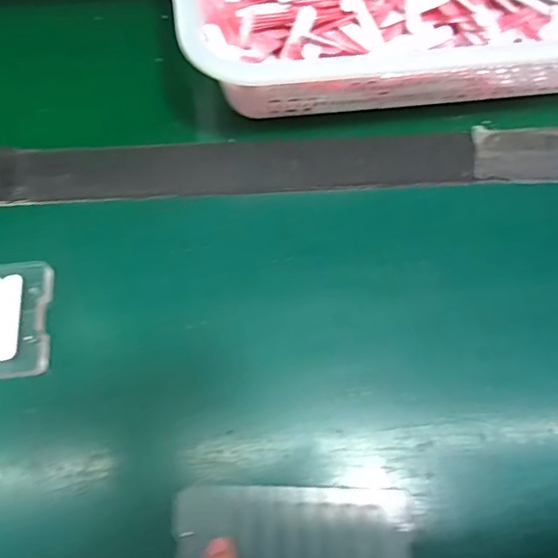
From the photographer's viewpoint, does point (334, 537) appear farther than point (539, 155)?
No

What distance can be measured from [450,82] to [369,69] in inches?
2.45

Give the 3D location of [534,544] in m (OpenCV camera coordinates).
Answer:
(0.137, 0.141, 0.312)

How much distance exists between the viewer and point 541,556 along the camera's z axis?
0.311 metres

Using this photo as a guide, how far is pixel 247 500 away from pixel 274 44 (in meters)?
0.287

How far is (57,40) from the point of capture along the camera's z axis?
0.435 metres

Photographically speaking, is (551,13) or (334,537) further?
(551,13)

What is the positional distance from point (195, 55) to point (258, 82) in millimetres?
42

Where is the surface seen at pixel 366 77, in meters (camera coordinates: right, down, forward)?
(0.058, -0.135, 0.359)

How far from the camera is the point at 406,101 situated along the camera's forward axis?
0.396 m

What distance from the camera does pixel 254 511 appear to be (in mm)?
303

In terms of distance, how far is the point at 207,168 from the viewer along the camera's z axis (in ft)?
1.253

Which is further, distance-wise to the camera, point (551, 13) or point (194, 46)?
point (551, 13)

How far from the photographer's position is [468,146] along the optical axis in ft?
1.300

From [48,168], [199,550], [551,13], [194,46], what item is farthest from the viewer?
[551,13]

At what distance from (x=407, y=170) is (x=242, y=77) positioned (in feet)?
0.438

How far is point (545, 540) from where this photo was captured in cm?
31.3

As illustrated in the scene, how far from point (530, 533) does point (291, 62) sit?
1.009 ft

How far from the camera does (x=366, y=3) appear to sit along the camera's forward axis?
14.58 inches

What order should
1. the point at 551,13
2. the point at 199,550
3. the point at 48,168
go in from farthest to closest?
the point at 551,13 → the point at 48,168 → the point at 199,550

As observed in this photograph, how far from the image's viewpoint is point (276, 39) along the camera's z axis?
368mm

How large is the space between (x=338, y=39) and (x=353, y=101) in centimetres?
4.4

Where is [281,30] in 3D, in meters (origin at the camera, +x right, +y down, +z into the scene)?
(0.002, -0.173, 0.368)
